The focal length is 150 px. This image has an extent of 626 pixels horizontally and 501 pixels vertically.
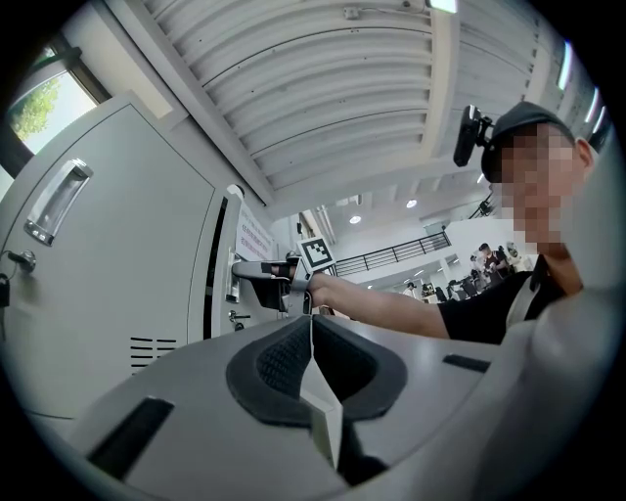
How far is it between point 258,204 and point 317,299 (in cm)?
144.3

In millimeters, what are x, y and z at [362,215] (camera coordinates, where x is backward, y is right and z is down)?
(-5862, 2053, -1324)

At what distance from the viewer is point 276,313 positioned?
43.6 centimetres

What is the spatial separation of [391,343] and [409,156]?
1.935m

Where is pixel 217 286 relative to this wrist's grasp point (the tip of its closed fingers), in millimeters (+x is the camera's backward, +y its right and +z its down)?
(-131, -184, 18)

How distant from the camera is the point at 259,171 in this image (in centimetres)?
136.2

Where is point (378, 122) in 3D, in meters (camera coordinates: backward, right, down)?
(-1.076, 0.615, -1.179)

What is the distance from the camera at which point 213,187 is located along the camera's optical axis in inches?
12.00

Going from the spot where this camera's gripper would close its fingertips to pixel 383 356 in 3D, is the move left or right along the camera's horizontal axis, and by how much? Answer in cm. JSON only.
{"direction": "right", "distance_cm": 2.4}

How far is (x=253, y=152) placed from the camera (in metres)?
1.202

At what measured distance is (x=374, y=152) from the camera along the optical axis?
1.375m

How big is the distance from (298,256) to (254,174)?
132.7cm

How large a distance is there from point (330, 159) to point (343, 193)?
1.264ft

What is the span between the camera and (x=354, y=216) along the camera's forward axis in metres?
5.877

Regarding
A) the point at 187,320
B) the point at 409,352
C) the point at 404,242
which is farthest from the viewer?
the point at 404,242

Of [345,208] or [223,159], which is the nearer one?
[223,159]

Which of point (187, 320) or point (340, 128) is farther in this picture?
point (340, 128)

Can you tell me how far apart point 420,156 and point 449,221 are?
7021 millimetres

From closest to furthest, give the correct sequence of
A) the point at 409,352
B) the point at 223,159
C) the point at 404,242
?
the point at 409,352 < the point at 223,159 < the point at 404,242

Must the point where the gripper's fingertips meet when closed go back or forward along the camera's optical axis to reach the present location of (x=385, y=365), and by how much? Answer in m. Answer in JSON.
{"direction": "back", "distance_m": 0.061}

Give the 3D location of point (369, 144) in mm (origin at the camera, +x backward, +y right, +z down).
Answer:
(-1285, 582, -1067)

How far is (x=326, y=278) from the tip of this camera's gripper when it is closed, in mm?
165

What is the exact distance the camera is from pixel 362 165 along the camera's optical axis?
143.9 cm

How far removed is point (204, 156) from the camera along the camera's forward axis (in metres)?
0.809

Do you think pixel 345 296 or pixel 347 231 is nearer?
pixel 345 296

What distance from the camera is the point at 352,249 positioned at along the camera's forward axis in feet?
22.132

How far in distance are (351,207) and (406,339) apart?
18.854ft
